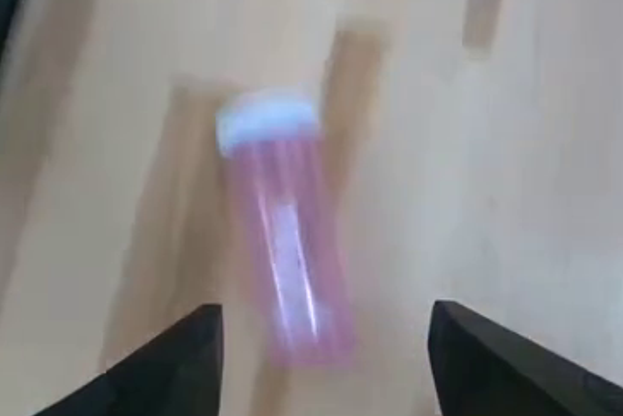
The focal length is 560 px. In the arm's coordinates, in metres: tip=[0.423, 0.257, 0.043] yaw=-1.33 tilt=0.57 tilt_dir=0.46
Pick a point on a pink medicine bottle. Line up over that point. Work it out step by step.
Pink medicine bottle: at (288, 247)
Going straight down, the gripper lands at: (339, 331)
Gap right in the picture ≈ -0.012 m
Gap up in the picture ≈ 0.022 m
Picture right, in the arm's axes = (cos(yaw), sin(yaw)) = (cos(-1.33), sin(-1.33)) = (0.238, -0.971)
Picture up, in the arm's axes = (-sin(yaw), cos(yaw)) = (0.971, 0.238)
Move = gap right · picture right + gap up · picture up = -0.012 · (0.238, -0.971) + 0.022 · (0.971, 0.238) = (0.019, 0.017) m
New position = tip + move = (0.423, 0.257) + (0.019, 0.017) = (0.442, 0.274) m
Length of the move = √(0.019² + 0.017²) = 0.025 m
Already lined up (within 0.02 m)? 0.025 ≥ 0.02, so no
